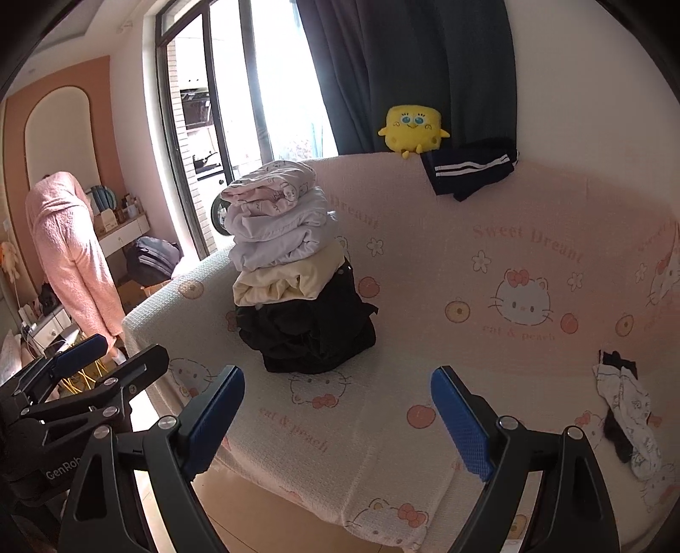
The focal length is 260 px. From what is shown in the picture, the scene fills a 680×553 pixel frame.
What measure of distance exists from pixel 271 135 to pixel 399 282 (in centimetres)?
88.0

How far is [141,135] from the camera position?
1210 mm

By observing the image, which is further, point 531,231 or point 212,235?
point 212,235

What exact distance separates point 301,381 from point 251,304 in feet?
0.704

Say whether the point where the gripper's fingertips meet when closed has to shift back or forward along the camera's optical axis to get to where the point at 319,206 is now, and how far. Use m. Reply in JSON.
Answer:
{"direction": "forward", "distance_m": 0.295}

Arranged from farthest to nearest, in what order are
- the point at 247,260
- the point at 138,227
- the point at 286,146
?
the point at 138,227
the point at 286,146
the point at 247,260

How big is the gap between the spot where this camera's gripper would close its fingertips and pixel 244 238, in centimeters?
35.0

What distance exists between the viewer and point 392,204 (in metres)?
0.739

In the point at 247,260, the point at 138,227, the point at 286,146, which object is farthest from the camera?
the point at 138,227

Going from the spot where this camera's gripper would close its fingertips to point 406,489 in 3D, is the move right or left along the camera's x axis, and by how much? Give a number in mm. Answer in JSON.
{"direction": "right", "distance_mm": 108}

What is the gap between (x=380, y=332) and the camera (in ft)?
2.205

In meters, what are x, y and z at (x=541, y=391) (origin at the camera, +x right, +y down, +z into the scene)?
(0.439, 0.218, 0.417)

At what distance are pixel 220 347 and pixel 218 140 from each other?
1159 mm

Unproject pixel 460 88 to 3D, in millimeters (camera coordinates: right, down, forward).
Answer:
(353, -593, 537)

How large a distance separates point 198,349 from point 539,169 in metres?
0.988

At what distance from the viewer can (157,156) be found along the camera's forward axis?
4.262 feet

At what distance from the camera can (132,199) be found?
5.296ft

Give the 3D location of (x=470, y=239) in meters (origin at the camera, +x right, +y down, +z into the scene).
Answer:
(0.354, -0.139, 0.644)

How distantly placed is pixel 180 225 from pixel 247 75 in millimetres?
1232

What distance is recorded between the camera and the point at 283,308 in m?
0.468

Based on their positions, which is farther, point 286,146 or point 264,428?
point 286,146

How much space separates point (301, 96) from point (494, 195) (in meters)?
0.844

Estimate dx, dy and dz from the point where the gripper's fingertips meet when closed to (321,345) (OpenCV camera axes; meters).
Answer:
(-0.036, 0.061, 0.338)

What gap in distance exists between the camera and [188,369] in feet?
1.757

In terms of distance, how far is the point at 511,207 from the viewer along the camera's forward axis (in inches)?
22.19

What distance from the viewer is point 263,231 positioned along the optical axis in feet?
1.326

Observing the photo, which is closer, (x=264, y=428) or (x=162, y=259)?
(x=264, y=428)
